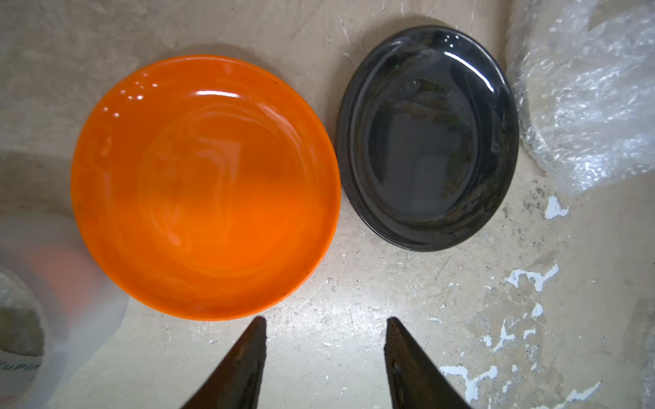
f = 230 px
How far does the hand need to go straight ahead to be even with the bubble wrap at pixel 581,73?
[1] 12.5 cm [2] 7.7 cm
[1]
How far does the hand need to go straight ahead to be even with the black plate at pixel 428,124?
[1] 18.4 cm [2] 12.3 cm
[2]
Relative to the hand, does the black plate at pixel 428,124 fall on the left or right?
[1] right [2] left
[1]
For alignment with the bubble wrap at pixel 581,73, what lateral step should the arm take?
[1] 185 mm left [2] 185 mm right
[2]
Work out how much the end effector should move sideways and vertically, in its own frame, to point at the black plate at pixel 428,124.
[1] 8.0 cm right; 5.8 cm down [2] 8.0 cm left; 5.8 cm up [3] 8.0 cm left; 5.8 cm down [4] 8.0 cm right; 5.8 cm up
[4]
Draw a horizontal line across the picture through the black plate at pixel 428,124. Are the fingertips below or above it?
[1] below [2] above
[1]
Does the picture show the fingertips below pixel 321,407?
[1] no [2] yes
[1]
